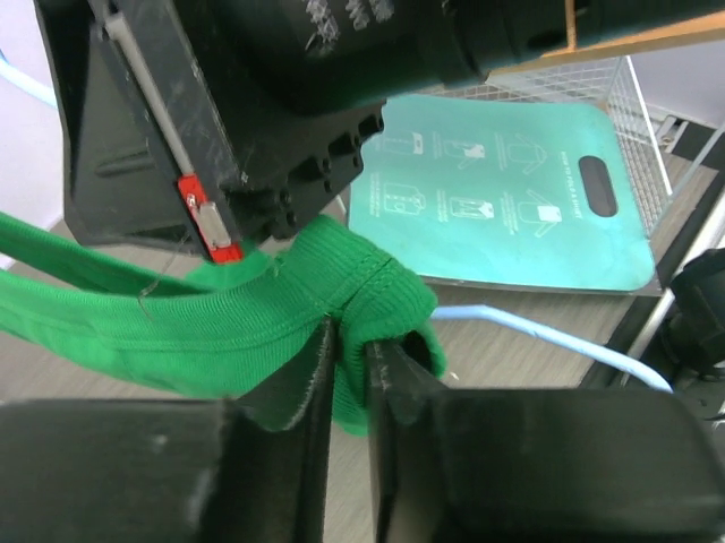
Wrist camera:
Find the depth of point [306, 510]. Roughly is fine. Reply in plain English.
Seen from the camera, point [306, 510] lies at a depth of 66 millimetres.
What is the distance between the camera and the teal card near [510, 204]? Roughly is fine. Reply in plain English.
By my estimate, the teal card near [510, 204] is 463 millimetres from the camera.
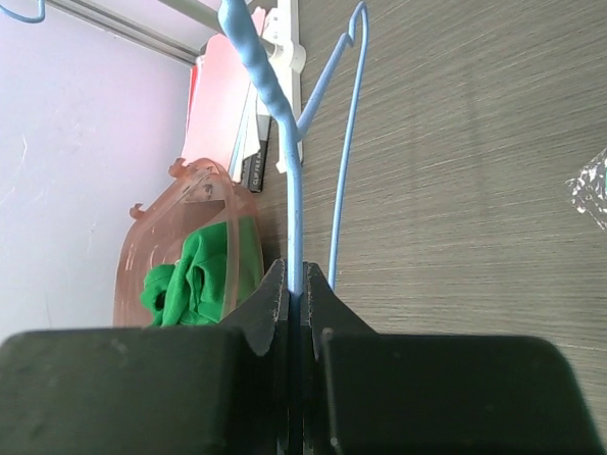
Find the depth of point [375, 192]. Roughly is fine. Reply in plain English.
Seen from the camera, point [375, 192] lies at a depth of 461 millimetres.
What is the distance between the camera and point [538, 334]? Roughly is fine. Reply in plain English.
By my estimate, point [538, 334] is 313 millimetres from the camera.
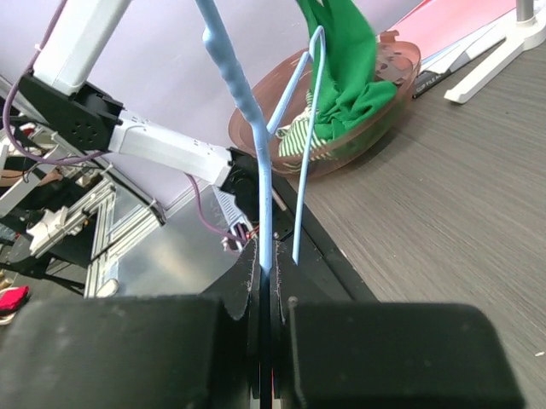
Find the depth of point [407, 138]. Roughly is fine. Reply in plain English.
Seen from the camera, point [407, 138] lies at a depth of 614 millimetres.
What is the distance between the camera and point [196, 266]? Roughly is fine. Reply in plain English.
By my estimate, point [196, 266] is 722 millimetres from the camera.
